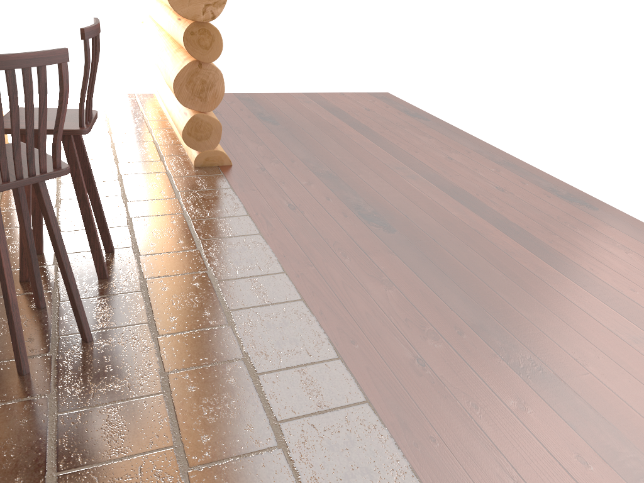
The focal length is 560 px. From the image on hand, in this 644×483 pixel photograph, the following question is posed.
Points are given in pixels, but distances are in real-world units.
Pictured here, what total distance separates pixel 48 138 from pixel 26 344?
3112 millimetres

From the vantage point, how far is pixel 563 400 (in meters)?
2.53

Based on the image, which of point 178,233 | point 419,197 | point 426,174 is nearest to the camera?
point 178,233

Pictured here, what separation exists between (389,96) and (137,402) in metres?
6.36

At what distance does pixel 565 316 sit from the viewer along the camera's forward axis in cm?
315

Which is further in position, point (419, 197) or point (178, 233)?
point (419, 197)

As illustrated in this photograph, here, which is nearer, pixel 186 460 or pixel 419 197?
pixel 186 460

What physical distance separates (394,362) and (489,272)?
1195 mm

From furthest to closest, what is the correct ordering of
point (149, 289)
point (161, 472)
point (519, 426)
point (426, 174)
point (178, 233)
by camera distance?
point (426, 174), point (178, 233), point (149, 289), point (519, 426), point (161, 472)

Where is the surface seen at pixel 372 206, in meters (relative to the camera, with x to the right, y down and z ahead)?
(0.39, -0.27, 4.31)

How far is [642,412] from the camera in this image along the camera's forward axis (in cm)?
250

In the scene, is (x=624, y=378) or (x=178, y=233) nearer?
(x=624, y=378)

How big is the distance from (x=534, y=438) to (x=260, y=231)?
7.06 feet

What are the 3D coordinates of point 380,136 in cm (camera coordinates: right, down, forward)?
(63, -114, 603)

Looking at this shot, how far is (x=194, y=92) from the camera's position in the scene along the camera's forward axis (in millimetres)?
4459

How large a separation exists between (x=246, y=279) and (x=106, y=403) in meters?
1.13

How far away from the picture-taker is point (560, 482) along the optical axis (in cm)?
212

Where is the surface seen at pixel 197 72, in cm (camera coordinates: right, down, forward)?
(-98, -133, 439)

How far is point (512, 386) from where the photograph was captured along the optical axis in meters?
2.58

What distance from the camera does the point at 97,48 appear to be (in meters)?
2.69

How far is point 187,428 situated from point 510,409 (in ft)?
4.53

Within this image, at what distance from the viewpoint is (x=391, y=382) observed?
2.54 meters

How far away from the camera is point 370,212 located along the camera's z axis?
4.21 metres
